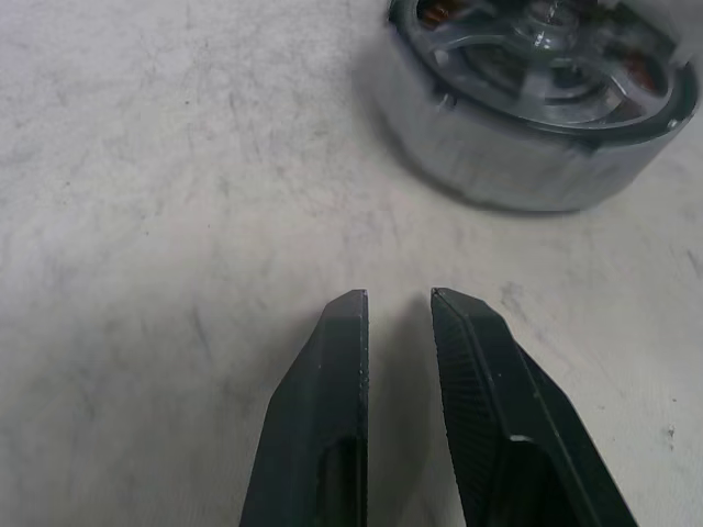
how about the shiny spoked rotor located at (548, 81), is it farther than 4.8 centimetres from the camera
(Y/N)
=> Y
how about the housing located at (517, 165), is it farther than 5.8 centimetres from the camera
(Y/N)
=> Y
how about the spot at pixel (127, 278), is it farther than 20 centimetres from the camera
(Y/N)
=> N
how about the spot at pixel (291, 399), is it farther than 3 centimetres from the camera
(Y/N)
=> Y
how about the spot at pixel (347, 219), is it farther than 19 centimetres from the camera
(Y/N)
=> N
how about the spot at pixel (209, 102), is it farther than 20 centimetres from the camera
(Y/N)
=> N
